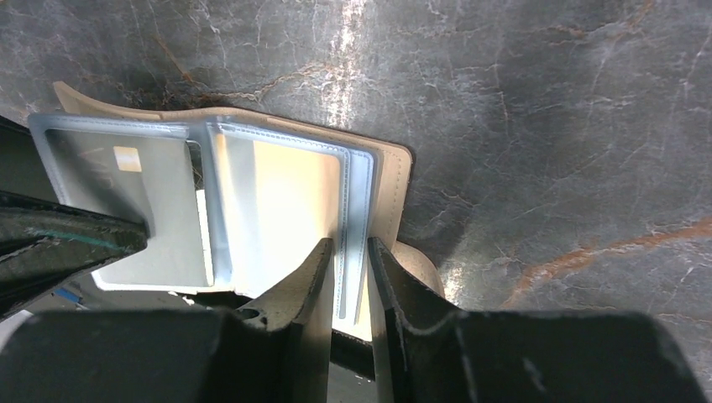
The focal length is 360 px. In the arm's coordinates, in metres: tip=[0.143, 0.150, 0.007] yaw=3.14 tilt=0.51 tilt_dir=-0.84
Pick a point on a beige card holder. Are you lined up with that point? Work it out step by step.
Beige card holder: pixel (77, 104)
Spot straight below the gripper: (354, 239)
Offset right in the picture ~ -0.143 m
Offset up in the picture ~ 0.045 m
Picture right, in the arm's axes = (cos(yaw), sin(yaw)) = (cos(3.14), sin(3.14)) = (-1.000, 0.002)
Picture up, in the arm's axes = (-sin(yaw), cos(yaw)) = (-0.002, -1.000)
Move = offset right * picture right + offset up * picture up = -0.143 * (-1.000, 0.002) + 0.045 * (-0.002, -1.000) = (0.143, -0.045) m
New position = tip + move = (0.143, 0.150) + (0.143, -0.045) = (0.286, 0.105) m
Distance to move = sqrt(0.143**2 + (-0.045)**2) = 0.150 m
Lined up (within 0.02 m)? 0.150 >= 0.02, so no
